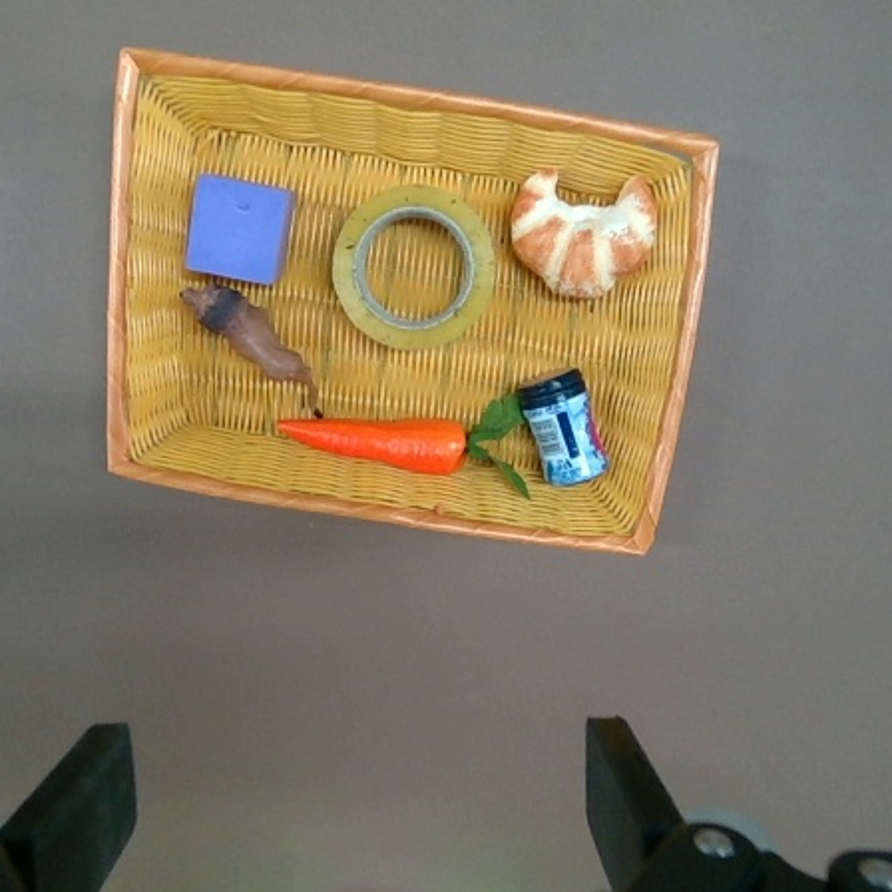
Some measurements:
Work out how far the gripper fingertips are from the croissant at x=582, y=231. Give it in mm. 432 millimetres
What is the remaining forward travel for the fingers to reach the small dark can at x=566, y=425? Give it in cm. 38.9 centimetres
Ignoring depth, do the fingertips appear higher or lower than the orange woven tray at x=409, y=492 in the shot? lower
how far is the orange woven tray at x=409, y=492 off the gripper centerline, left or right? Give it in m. right: 0.012 metres
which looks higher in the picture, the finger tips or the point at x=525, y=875 the finger tips
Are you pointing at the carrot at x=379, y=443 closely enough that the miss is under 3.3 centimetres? yes
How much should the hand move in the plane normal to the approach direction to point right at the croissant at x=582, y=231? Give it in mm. right: 129 millimetres, then up: 165 millimetres
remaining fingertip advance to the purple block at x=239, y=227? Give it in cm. 36.8 centimetres
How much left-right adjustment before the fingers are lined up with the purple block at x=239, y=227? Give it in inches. left: 3.9 inches
